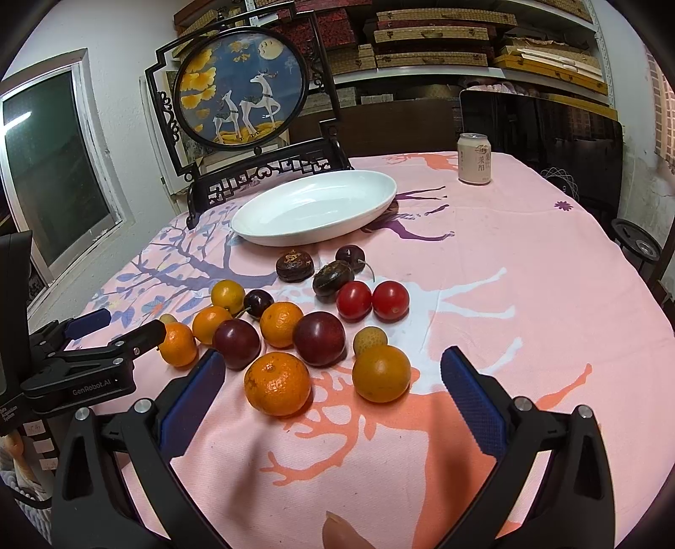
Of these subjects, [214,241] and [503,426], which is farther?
[214,241]

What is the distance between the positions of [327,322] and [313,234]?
13.5cm

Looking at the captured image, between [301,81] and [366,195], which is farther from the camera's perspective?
[301,81]

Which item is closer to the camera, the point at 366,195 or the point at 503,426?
the point at 503,426

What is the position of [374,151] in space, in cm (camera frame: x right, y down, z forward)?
(19.5, -59.8, 114.5)

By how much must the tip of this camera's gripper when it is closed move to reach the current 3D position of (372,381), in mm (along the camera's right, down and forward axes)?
(21, 26, 13)

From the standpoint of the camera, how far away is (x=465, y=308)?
0.652 ft

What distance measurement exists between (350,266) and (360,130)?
111.3 cm

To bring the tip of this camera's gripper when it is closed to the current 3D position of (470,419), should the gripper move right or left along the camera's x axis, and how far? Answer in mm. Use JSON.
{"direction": "right", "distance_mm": 51}

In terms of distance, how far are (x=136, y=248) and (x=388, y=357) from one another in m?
1.467

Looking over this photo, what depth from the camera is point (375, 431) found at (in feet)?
0.451

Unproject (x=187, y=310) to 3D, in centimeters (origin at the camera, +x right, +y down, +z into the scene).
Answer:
(-17.4, 4.1, 27.2)

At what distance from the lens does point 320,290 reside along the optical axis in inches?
9.05

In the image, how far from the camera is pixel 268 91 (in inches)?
17.76

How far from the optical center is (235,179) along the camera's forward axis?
552 mm

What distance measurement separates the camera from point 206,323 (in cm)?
20.7

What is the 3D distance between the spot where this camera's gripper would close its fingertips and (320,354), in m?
0.047

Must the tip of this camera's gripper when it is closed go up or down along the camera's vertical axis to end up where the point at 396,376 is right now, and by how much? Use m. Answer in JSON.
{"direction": "down", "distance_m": 0.022}

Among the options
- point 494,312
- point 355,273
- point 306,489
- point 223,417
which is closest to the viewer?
point 306,489

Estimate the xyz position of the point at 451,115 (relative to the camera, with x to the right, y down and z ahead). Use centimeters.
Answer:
(53.2, -73.0, 92.7)

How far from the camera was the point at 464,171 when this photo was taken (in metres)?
0.403

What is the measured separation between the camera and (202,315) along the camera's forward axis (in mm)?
212

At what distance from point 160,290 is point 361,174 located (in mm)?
391

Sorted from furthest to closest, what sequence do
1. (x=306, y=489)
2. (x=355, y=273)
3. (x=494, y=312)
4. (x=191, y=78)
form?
1. (x=191, y=78)
2. (x=355, y=273)
3. (x=494, y=312)
4. (x=306, y=489)

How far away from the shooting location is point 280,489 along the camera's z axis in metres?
0.113

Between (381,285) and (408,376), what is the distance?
0.084 m

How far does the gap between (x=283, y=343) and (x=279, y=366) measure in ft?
0.139
